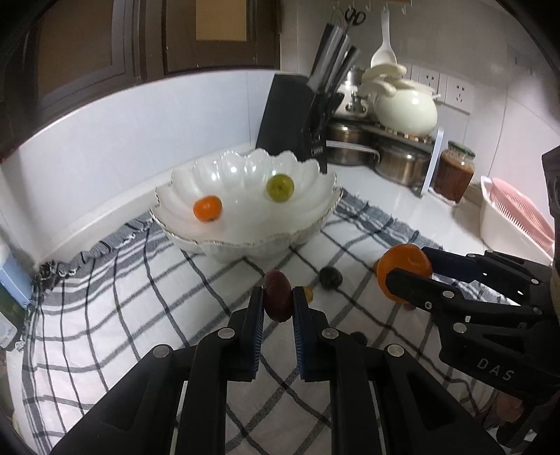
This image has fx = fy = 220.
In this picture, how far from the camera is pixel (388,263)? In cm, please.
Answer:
13.9 cm
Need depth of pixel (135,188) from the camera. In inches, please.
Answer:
13.6 in
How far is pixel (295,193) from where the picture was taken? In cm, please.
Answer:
38.0 cm
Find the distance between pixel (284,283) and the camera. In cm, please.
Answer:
12.4 cm
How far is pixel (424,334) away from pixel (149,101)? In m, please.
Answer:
0.547 m
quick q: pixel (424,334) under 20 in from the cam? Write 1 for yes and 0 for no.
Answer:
1
